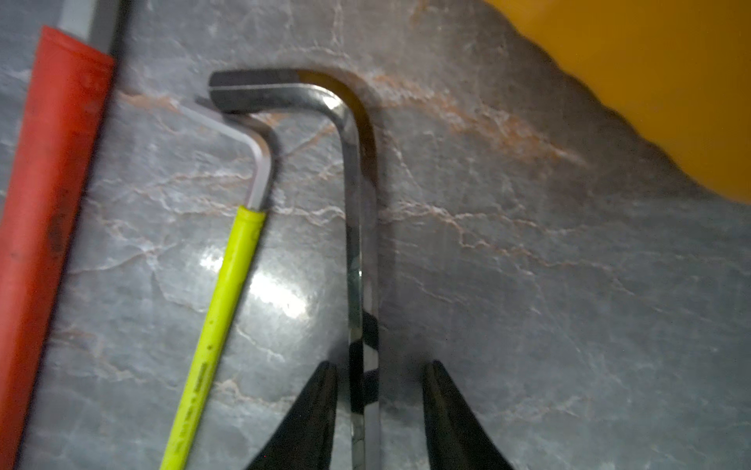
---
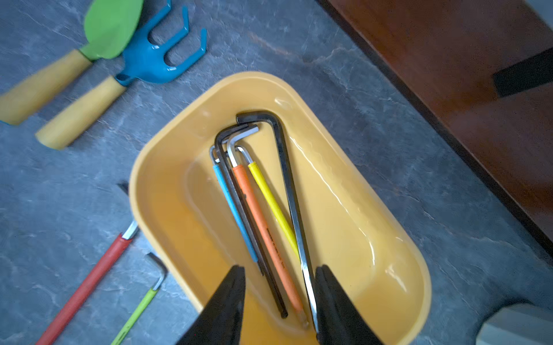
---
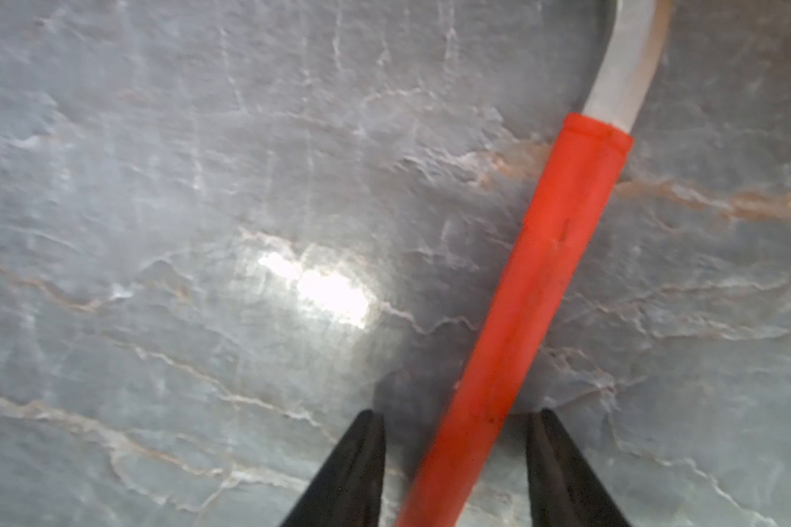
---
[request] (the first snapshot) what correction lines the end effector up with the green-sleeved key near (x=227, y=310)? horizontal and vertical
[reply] left: 0.051 m; up: 0.026 m
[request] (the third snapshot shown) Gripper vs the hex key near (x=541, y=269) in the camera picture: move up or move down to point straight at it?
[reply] up
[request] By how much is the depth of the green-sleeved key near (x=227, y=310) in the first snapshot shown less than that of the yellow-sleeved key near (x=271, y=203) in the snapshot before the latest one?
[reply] 0.122 m
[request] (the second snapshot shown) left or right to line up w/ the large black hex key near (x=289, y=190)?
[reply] right
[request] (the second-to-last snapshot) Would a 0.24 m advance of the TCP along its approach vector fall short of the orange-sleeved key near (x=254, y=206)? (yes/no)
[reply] no
